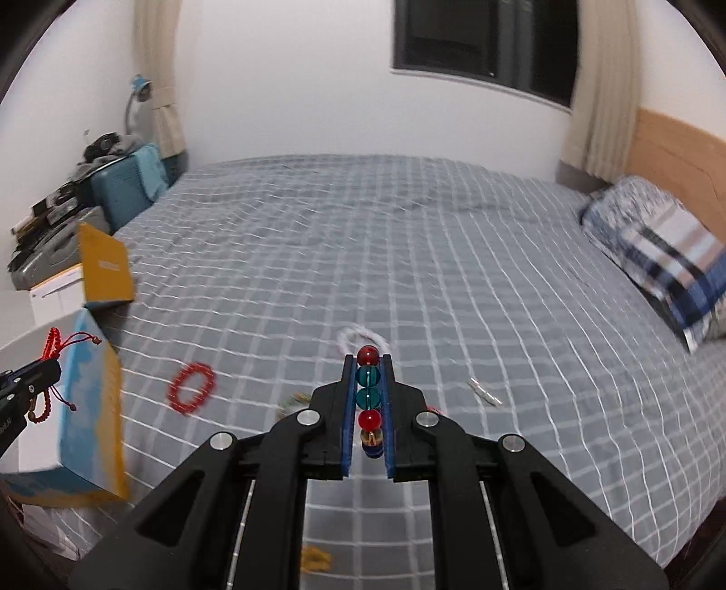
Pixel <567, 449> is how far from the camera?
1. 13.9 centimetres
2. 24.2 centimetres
2
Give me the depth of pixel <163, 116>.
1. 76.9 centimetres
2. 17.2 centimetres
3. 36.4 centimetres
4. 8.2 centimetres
1
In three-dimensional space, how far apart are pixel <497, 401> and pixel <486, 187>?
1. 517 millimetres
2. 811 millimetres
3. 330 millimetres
2
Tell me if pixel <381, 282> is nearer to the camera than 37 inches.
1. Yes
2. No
1
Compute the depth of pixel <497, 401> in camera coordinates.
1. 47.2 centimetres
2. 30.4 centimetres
2
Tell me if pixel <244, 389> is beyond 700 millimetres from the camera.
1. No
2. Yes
1
